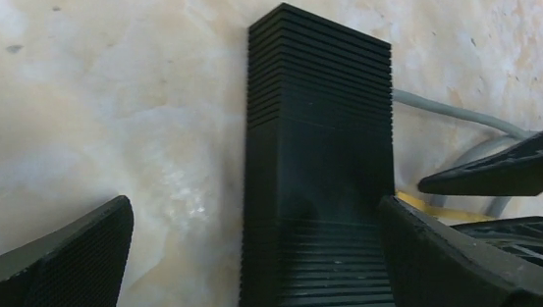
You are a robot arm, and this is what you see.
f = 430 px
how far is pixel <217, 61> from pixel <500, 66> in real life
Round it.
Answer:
Roughly 0.24 m
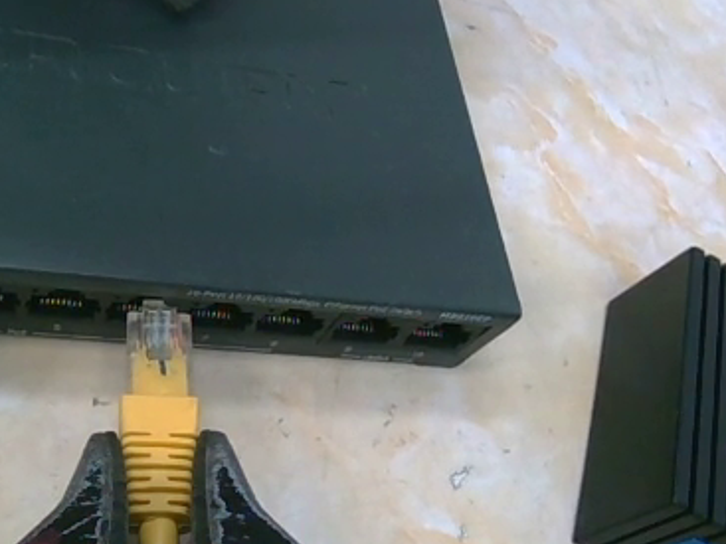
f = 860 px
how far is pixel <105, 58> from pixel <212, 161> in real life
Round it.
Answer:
Roughly 0.03 m
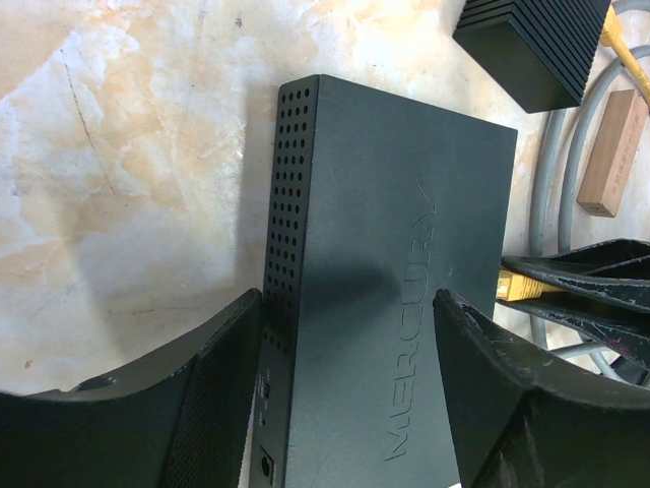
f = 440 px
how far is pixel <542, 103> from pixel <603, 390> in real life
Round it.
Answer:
Roughly 0.18 m
